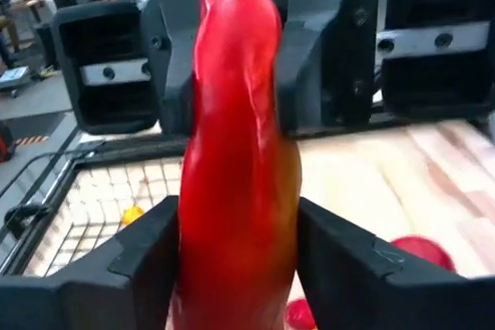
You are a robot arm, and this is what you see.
### How far away from the viewer does the red pepper at (240, 173) sit? Reply in plain English.
Relative to the camera, the red pepper at (240, 173) sits at a depth of 7.7 cm.

### In the wrist cam view, is the red pepper at (240, 173) up or down from where the gripper points, and by how much? Reply in plain English.
In the wrist camera image, the vertical offset of the red pepper at (240, 173) from the gripper's pointing line is 2.4 cm up.

